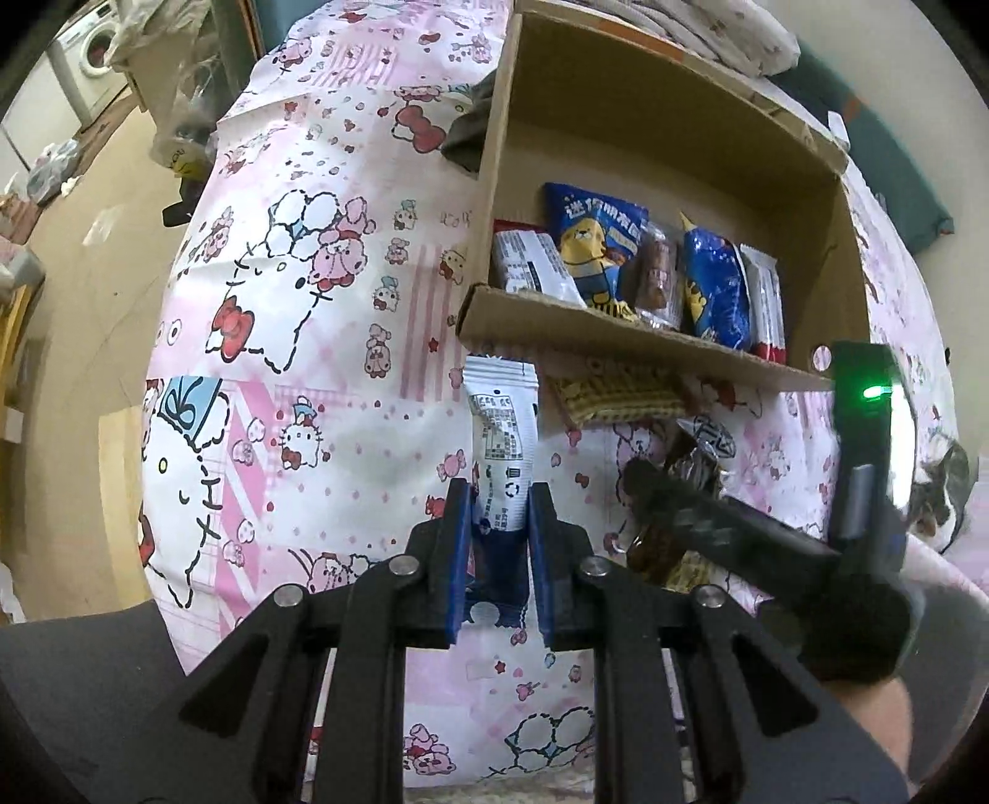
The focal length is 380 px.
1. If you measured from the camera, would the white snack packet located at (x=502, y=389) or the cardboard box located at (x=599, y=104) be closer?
It's the white snack packet.
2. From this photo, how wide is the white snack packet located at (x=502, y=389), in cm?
Around 2 cm, I'd say.
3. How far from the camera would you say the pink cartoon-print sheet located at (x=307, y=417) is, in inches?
I'd estimate 7 in.
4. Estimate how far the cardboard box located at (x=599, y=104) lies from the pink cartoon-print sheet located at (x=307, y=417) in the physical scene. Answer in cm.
I'd say 27 cm.
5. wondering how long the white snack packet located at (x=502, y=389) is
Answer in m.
Around 0.05 m long.
